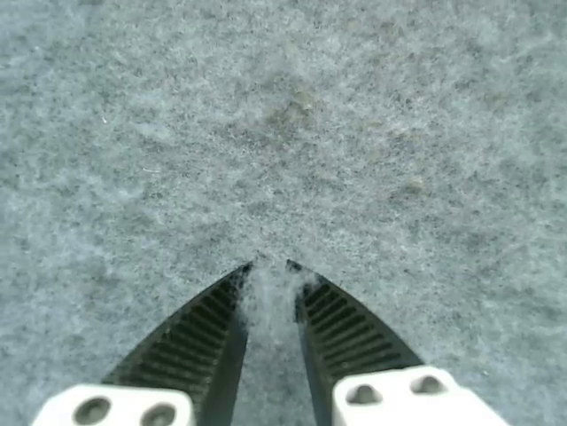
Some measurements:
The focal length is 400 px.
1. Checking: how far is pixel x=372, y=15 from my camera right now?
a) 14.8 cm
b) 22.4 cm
a
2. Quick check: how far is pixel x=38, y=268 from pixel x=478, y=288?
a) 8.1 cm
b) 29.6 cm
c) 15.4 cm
c
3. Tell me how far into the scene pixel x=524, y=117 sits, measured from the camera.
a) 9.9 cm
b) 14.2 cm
b
